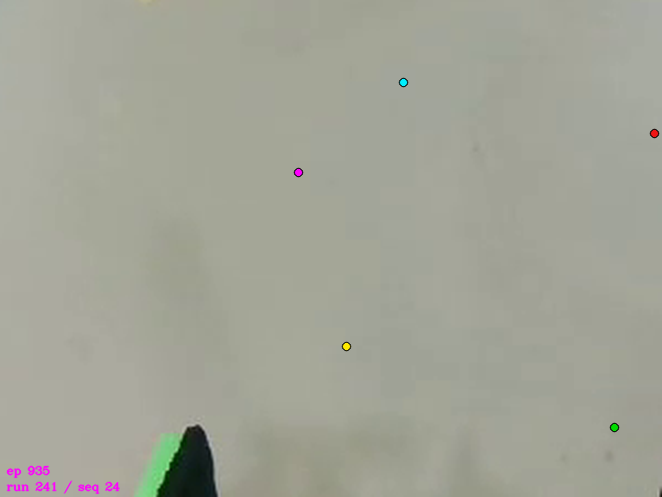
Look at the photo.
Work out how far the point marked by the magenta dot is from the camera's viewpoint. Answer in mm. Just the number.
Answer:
457
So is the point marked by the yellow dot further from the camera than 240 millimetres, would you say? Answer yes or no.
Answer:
yes
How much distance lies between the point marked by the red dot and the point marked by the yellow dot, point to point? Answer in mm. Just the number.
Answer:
235
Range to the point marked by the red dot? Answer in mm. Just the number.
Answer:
470
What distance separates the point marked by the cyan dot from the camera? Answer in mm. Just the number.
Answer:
475
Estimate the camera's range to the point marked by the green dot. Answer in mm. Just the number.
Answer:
419
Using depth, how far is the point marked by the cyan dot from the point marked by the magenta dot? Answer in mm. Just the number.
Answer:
86
